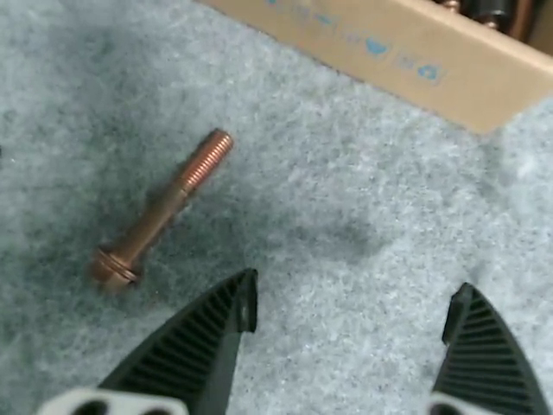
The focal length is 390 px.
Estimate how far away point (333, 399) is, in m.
0.15
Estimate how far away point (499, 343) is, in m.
0.09
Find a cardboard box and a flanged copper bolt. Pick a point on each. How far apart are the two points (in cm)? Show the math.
Cardboard box: at (463, 71), depth ≈ 14.1 cm
Flanged copper bolt: at (116, 264), depth ≈ 14.3 cm
Offset in the image plane ≈ 14.4 cm
Depth offset = 14.3 − 14.1 = 0.2 cm
Straight-line distance = √(offset in the image plane² + depth offset²) = √(14.4² + 0.2²) = 14.4 cm
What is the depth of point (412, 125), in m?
0.17
